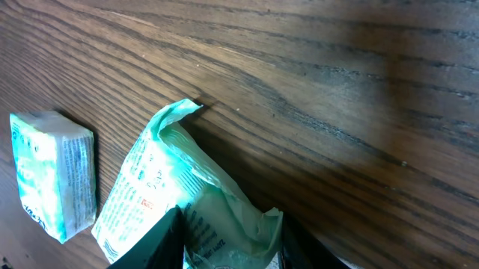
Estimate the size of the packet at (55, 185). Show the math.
Real size ≈ 8.4 cm
Endpoints: (50, 111), (60, 242)
Size in pixels = √((60 - 50)² + (242 - 111)²) = 131 px
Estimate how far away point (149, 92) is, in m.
0.120
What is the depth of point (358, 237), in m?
0.084
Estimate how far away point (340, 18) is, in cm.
7.2
